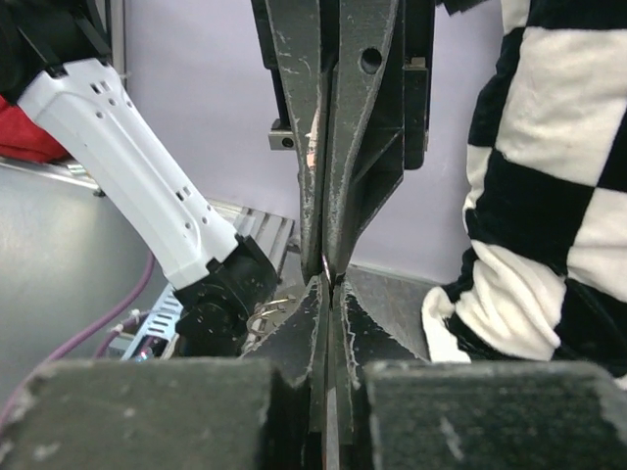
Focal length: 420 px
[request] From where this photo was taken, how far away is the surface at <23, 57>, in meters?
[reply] 0.306 m, roughly.
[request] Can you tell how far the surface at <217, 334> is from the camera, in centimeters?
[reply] 38.6 cm from the camera.
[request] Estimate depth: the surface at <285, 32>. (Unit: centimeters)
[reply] Estimated at 15.4 cm.
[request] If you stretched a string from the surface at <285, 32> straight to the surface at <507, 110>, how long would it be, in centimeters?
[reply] It comes to 41.2 cm.
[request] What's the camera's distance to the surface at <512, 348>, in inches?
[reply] Around 20.7 in.
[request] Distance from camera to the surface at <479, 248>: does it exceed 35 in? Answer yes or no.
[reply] No.
